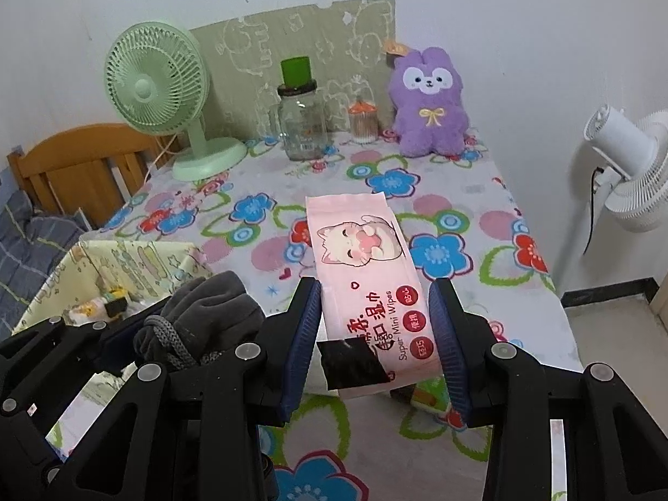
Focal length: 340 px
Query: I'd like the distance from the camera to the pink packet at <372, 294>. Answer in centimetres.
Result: 12.0
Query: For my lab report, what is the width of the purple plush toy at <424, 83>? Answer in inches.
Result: 4.7
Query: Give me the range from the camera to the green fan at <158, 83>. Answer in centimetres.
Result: 44.1
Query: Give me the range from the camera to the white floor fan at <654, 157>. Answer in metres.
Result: 0.499
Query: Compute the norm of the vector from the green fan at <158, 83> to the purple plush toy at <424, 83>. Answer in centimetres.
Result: 46.1
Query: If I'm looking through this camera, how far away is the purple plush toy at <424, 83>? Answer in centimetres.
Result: 57.0
